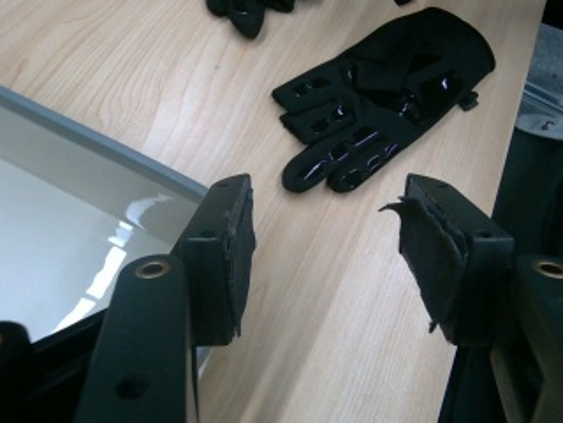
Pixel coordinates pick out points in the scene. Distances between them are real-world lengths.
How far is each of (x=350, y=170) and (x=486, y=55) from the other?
0.17 m

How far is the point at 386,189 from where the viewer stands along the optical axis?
0.892 ft

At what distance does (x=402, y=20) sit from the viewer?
31.9 centimetres

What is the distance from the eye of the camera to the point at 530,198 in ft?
0.94

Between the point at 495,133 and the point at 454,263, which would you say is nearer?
the point at 454,263

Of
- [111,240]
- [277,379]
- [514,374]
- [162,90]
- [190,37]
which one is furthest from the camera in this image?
[190,37]

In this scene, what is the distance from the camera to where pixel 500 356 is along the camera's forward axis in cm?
7.4

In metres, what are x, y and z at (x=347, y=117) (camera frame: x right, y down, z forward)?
(0.048, -0.068, 0.272)

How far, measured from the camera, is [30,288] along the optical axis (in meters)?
0.22

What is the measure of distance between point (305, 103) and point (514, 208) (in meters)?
0.18

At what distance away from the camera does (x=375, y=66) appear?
292mm

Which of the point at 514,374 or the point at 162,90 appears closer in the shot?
the point at 514,374

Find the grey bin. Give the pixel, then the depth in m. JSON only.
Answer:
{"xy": [106, 143], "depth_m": 0.164}

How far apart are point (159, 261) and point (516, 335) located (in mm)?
71

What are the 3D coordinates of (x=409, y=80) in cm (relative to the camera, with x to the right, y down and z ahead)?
(9.7, -9.9, 28.4)

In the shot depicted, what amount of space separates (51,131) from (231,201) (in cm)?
12.5

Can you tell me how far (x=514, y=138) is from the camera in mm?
326

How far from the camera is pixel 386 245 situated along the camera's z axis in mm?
255
